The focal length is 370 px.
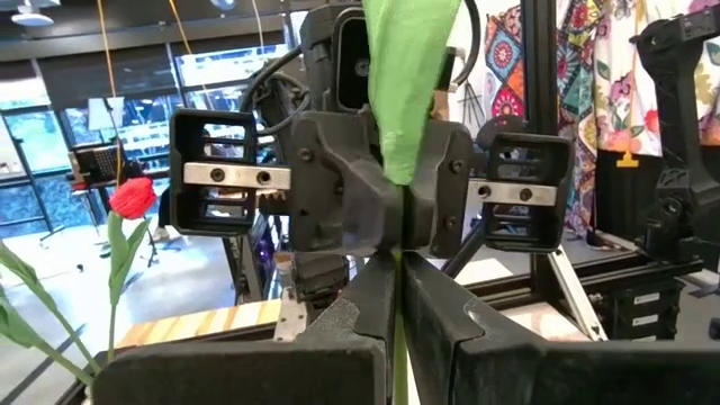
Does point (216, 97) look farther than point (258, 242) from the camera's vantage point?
Yes

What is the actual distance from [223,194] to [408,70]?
11.9 centimetres

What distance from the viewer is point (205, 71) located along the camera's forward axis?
3847 millimetres

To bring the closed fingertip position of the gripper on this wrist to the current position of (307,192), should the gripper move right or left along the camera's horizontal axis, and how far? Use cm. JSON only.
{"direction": "left", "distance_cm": 3.4}

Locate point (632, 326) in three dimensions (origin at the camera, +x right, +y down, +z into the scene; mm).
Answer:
(452, 203, 605)

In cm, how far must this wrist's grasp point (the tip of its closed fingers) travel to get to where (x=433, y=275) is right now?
2.4

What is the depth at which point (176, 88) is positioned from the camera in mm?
3836

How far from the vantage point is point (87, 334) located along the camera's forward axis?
2362mm

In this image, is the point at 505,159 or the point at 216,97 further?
the point at 216,97

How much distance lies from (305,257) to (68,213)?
4.856 metres

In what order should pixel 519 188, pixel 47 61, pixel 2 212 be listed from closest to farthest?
pixel 519 188, pixel 47 61, pixel 2 212

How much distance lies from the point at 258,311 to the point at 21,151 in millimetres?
4776

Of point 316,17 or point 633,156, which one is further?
point 633,156

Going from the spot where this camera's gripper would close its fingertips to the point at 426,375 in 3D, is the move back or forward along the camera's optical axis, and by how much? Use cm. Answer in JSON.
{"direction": "back", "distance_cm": 3.4}

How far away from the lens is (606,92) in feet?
7.166

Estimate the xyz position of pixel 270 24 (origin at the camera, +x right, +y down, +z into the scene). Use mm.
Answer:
(-992, -1936, 3856)

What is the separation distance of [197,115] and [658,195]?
0.712 metres

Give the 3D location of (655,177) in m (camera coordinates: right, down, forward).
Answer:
(1.626, -0.161, 2.010)

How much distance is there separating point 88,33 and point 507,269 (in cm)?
461.0

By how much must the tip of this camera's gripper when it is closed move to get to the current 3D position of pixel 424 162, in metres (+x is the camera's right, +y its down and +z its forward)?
(0.009, -0.033, 0.006)

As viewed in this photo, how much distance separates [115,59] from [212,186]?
179.30 inches

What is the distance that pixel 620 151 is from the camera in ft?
7.114

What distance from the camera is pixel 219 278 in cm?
283.5

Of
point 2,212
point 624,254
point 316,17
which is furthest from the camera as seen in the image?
point 2,212

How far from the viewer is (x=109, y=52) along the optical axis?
364.4 cm

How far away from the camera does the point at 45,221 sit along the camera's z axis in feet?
13.415

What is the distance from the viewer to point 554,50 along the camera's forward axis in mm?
488
